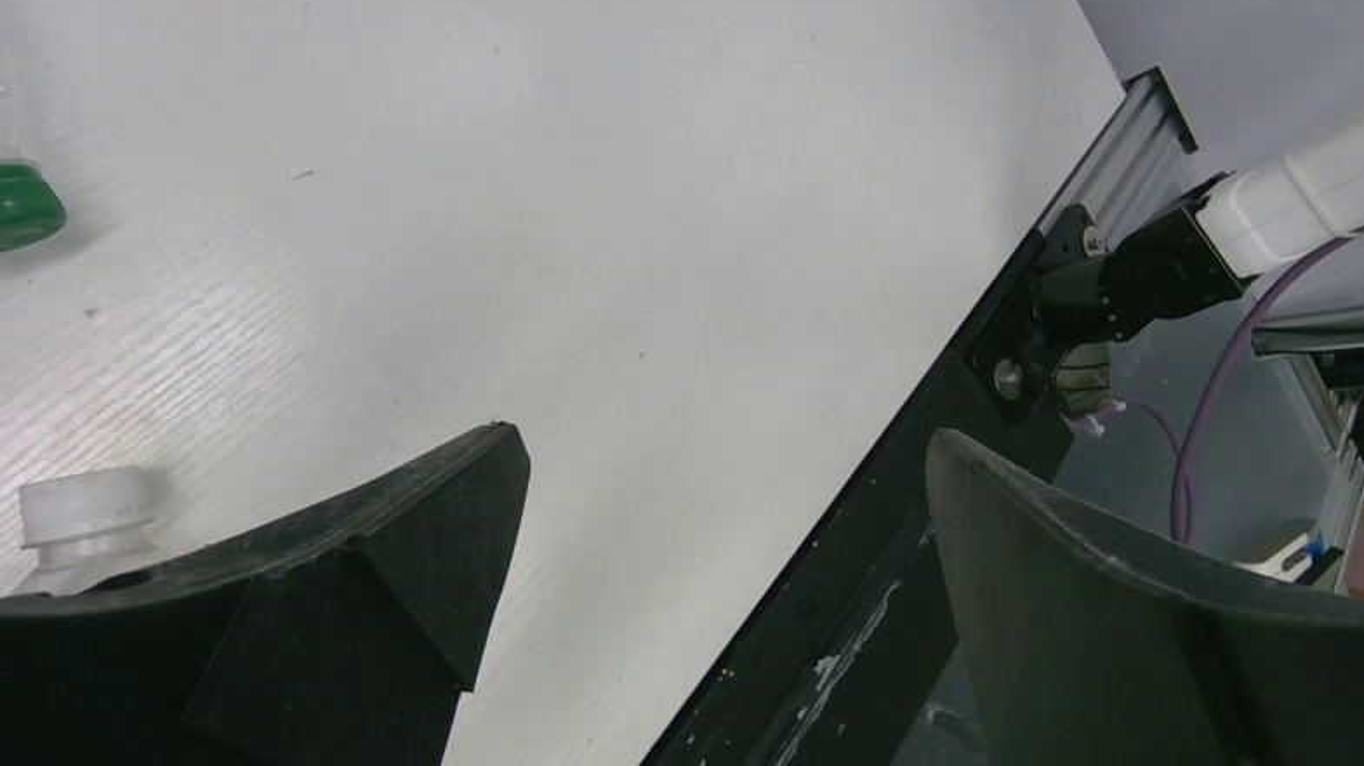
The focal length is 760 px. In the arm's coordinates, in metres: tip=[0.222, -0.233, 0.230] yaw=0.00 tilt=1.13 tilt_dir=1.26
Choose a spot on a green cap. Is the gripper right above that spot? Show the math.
Green cap: pixel (21, 207)
Where the gripper would land: (469, 457)
Offset right in the image ≈ -0.149 m
Offset up in the image ≈ 0.074 m
Image right, in the arm's axes = (cos(yaw), sin(yaw)) = (cos(0.00), sin(0.00)) = (1.000, 0.000)
Image up, in the arm's axes = (-sin(yaw), cos(yaw)) = (0.000, 1.000)
Move = offset right × image right + offset up × image up = -0.149 × (1.000, 0.000) + 0.074 × (0.000, 1.000) = (-0.149, 0.074) m
Goal = tip + move = (0.222, -0.233) + (-0.149, 0.074) = (0.073, -0.159) m
Length of the move = √((-0.149)² + 0.074²) = 0.166 m
Lined up (within 0.02 m)? 0.166 ≥ 0.02, so no
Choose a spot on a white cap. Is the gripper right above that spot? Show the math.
White cap: pixel (79, 515)
Where the gripper would land: (469, 457)
Offset right in the image ≈ -0.125 m
Offset up in the image ≈ -0.020 m
Image right, in the arm's axes = (cos(yaw), sin(yaw)) = (cos(0.00), sin(0.00)) = (1.000, 0.000)
Image up, in the arm's axes = (-sin(yaw), cos(yaw)) = (0.000, 1.000)
Move = offset right × image right + offset up × image up = -0.125 × (1.000, 0.000) + (-0.020) × (0.000, 1.000) = (-0.125, -0.020) m
Goal = tip + move = (0.222, -0.233) + (-0.125, -0.020) = (0.097, -0.253) m
Length of the move = √((-0.125)² + (-0.020)²) = 0.127 m
Lined up (within 0.02 m)? 0.127 ≥ 0.02, so no
